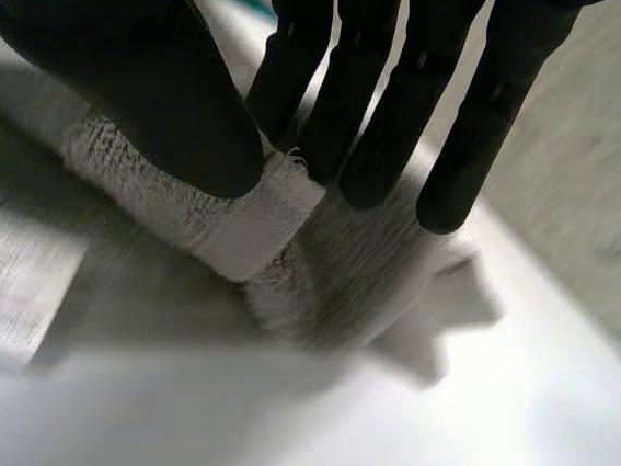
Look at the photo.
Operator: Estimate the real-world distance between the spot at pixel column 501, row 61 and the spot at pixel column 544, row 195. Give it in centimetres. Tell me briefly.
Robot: Straight line: 51.4 centimetres.
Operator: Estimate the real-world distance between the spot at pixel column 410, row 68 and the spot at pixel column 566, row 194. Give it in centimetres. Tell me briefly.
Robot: Straight line: 50.6 centimetres.
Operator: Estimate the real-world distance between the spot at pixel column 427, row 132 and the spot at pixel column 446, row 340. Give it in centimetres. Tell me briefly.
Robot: Straight line: 46.1 centimetres.
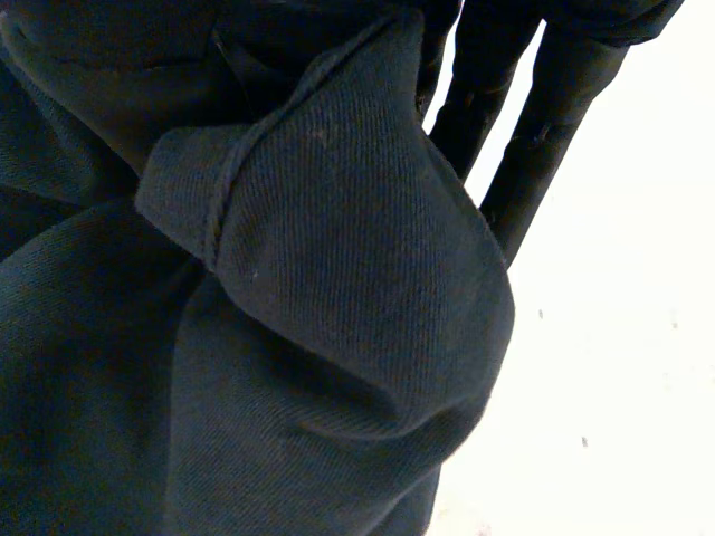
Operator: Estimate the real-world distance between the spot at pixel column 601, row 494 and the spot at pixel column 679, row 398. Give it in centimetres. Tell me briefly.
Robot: Straight line: 13.3 centimetres.
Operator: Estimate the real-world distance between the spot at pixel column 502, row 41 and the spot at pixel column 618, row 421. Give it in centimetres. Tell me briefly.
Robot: Straight line: 45.4 centimetres.
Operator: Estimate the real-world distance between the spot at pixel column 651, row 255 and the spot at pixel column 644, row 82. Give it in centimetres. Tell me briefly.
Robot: Straight line: 24.5 centimetres.
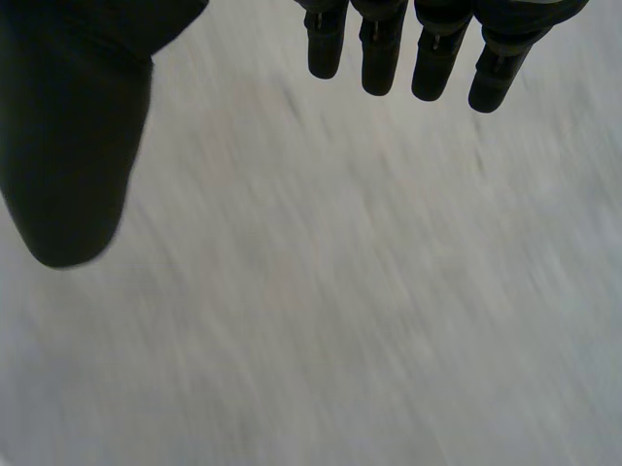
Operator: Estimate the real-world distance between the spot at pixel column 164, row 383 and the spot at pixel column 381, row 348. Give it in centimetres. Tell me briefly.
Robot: Straight line: 32.2 centimetres.
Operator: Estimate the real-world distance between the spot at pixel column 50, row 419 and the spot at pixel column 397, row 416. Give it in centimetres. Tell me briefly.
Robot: Straight line: 49.1 centimetres.
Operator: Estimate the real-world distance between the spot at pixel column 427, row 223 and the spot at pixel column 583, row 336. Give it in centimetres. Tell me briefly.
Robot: Straight line: 36.4 centimetres.
